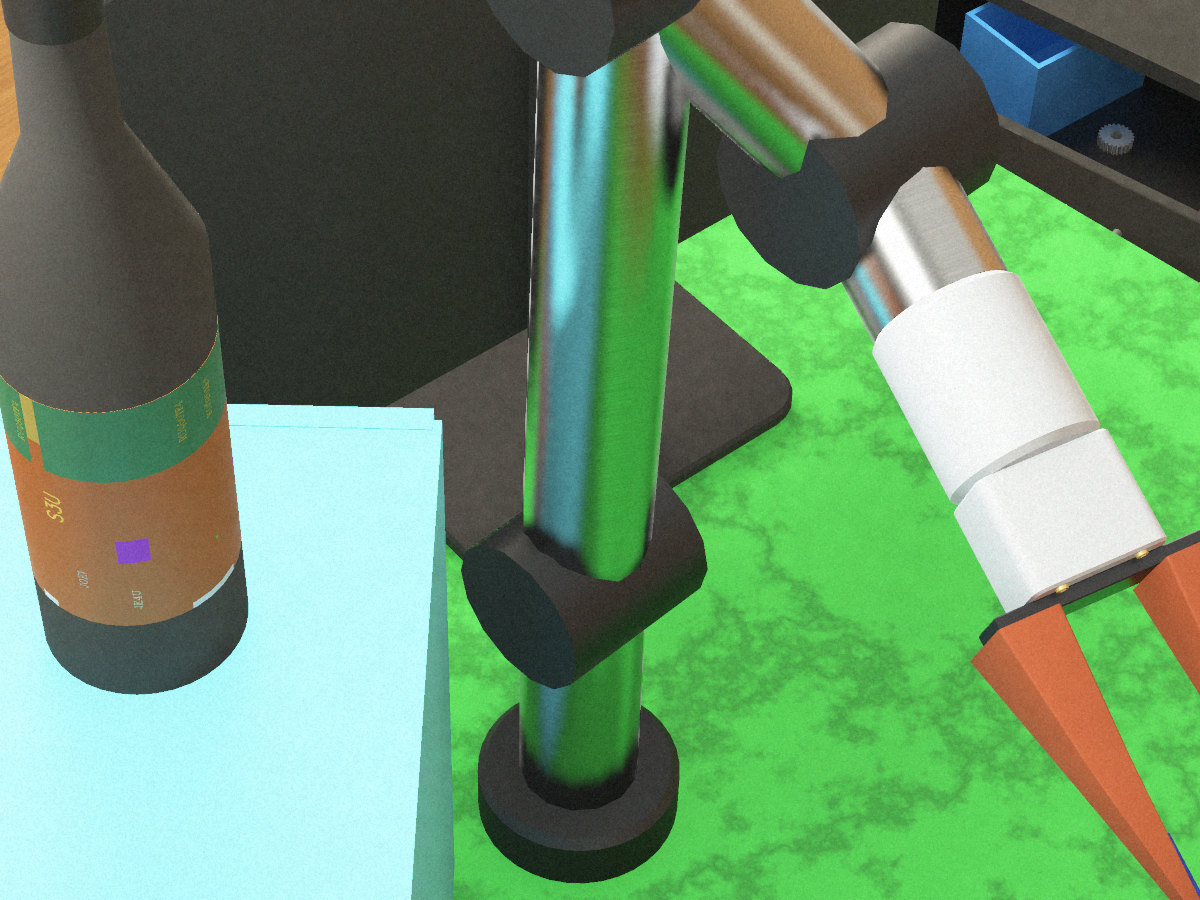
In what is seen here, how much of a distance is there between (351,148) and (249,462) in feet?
0.809

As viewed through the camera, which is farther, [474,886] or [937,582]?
[937,582]

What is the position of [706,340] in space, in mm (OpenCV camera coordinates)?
(60, -61, 1582)

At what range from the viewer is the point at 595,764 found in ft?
4.295

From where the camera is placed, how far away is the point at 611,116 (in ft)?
3.310

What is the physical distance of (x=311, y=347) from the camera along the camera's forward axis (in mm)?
1374

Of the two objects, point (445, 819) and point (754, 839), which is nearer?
point (445, 819)

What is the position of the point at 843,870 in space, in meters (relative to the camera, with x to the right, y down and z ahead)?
(0.117, 0.202, 1.357)

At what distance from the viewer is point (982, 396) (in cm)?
102.1

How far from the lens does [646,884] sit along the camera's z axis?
1349 millimetres

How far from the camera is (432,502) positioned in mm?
1093

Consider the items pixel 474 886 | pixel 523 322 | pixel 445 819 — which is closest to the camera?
pixel 445 819

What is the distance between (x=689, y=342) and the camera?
1.581 m

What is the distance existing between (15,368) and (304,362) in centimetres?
46.7

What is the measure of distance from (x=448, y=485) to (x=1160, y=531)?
22.06 inches

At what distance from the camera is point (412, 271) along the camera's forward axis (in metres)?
1.390

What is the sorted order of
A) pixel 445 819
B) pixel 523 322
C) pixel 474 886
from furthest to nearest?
pixel 523 322 → pixel 474 886 → pixel 445 819

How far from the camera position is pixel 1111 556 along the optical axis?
1.015 m

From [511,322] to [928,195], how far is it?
457mm

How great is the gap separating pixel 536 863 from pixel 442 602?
8.82 inches

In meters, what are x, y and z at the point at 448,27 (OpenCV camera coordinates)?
(-0.070, -0.194, 1.298)

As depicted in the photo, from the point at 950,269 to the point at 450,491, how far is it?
1.697 ft

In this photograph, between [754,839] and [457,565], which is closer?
[754,839]
